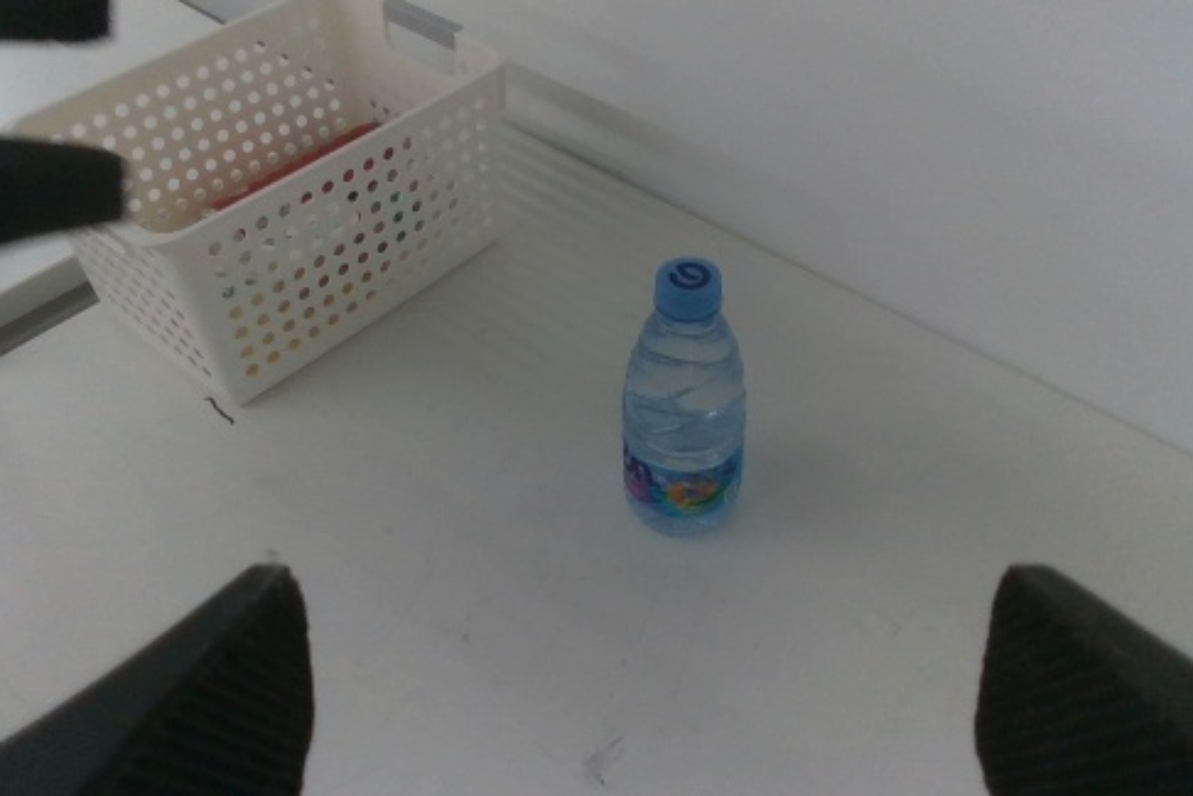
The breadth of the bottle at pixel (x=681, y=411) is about 6 cm.
